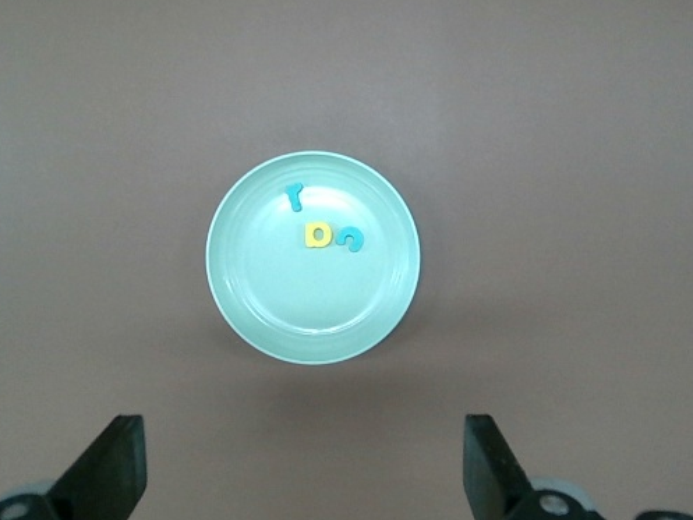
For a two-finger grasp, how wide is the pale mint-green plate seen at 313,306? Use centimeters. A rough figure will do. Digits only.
20
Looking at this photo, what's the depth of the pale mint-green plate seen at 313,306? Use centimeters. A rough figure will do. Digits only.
52
